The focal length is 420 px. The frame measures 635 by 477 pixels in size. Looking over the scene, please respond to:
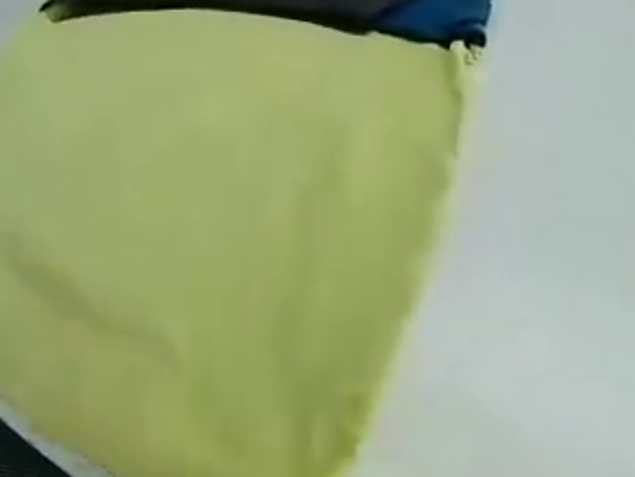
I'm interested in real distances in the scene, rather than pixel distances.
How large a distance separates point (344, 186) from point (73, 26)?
26.7cm

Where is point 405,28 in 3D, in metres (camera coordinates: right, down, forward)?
(0.049, -0.121, 0.212)

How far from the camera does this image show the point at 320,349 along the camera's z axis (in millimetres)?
137

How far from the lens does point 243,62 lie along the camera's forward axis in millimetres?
206

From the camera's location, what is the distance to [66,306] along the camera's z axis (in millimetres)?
151

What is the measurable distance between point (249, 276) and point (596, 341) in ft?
0.448

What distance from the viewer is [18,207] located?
0.585 feet

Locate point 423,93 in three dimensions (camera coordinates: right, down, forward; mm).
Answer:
(50, -71, 188)

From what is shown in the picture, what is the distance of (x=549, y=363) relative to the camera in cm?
12.9

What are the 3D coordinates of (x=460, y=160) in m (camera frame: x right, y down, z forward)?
(0.061, -0.035, 0.170)

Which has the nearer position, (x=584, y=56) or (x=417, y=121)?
(x=417, y=121)

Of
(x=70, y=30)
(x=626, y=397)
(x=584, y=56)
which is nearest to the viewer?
(x=626, y=397)

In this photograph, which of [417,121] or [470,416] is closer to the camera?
[470,416]

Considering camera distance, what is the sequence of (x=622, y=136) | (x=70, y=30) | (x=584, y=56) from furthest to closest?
(x=70, y=30) → (x=584, y=56) → (x=622, y=136)

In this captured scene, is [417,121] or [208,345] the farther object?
[417,121]

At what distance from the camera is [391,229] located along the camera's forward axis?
6.15 inches

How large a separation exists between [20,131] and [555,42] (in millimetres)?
337

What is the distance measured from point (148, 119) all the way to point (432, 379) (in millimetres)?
176

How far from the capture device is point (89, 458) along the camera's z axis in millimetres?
123

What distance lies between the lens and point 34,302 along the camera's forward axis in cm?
15.3

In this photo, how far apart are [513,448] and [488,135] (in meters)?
0.133

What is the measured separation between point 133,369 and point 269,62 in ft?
0.531

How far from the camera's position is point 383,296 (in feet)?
0.474
